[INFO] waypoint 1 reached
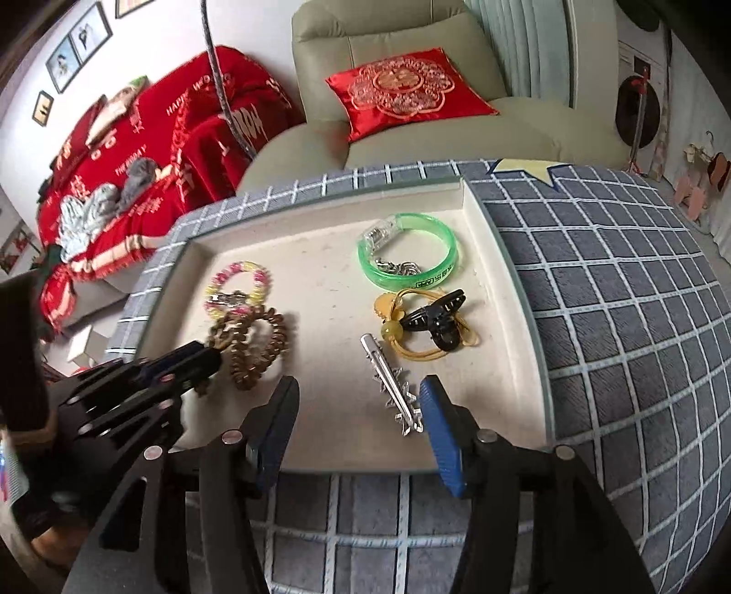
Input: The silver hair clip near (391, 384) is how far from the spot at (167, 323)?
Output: Straight line: 8.5 inches.
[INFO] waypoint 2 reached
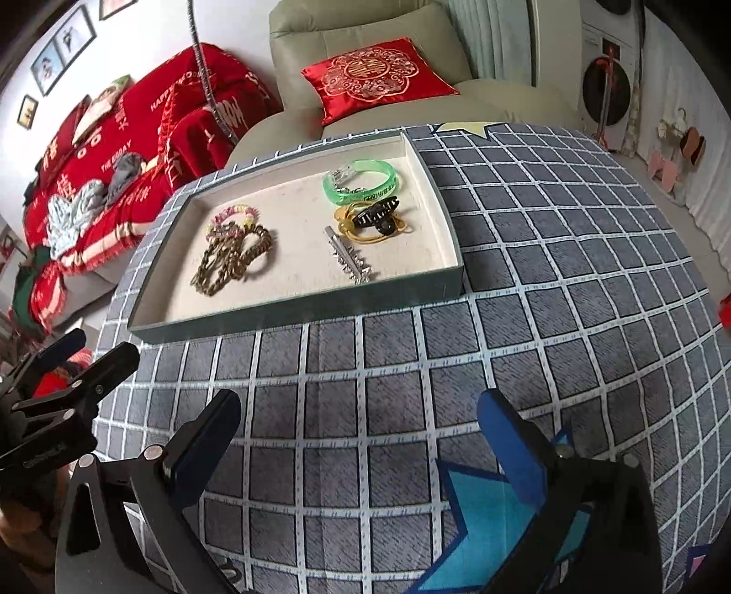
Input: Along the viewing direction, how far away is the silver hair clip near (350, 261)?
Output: I'd estimate 8.4 inches.
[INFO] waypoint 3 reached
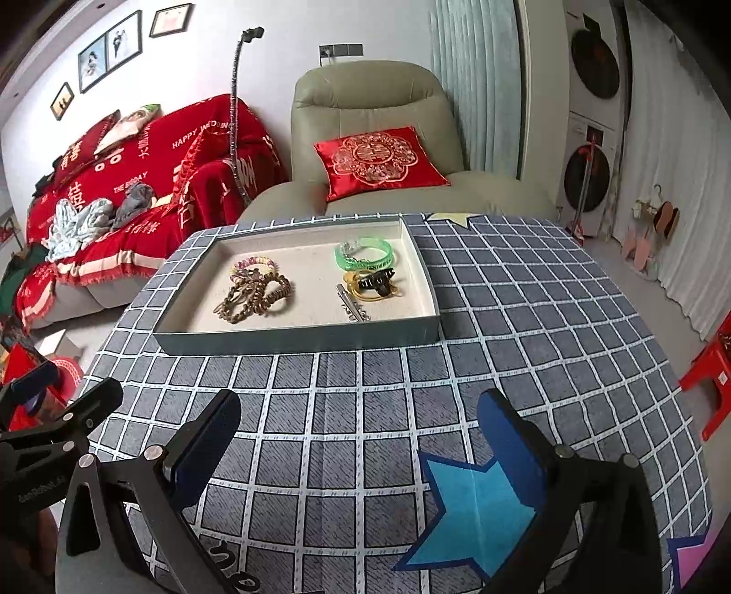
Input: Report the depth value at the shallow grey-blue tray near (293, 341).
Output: It's 9.6 inches away.
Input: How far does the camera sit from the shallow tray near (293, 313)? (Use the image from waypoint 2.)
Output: Roughly 7.4 inches.
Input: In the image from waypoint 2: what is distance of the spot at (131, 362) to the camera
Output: That's 4.8 inches.
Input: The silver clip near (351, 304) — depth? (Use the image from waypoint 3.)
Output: It's 11.5 inches away.
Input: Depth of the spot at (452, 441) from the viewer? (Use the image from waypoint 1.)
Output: Looks like 3.0 inches.
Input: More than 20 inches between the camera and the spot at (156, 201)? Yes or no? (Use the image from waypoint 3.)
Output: yes
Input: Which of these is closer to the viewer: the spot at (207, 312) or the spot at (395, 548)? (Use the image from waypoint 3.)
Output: The spot at (395, 548) is closer to the camera.
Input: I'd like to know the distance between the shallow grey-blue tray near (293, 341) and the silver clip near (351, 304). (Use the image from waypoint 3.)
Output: My estimate is 3.1 inches.
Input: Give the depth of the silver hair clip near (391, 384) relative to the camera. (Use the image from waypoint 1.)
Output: Roughly 6.2 inches.
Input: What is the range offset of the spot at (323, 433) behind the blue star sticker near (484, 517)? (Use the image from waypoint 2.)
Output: by 1.8 inches
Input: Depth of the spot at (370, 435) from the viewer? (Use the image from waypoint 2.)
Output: About 5.9 inches from the camera.
